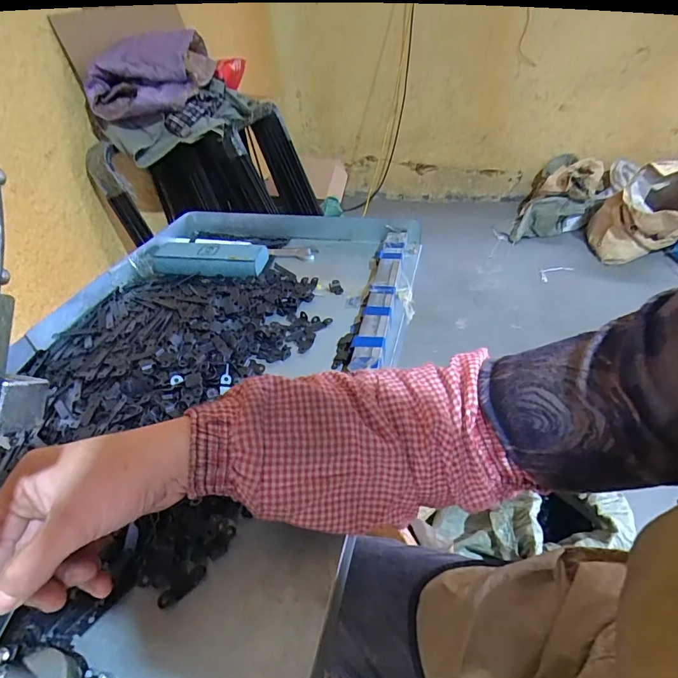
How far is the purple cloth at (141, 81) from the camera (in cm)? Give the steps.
Endpoints: (85, 94), (215, 62)
Actual size ≈ 38.9 cm
Size in pixels = sqrt((215 - 85)^2 + (94 - 62)^2) = 134 px
Focal length ≈ 430 px
Depth = focal length * actual size / size in pixels = 430 * 38.9 / 134 = 124.8 cm
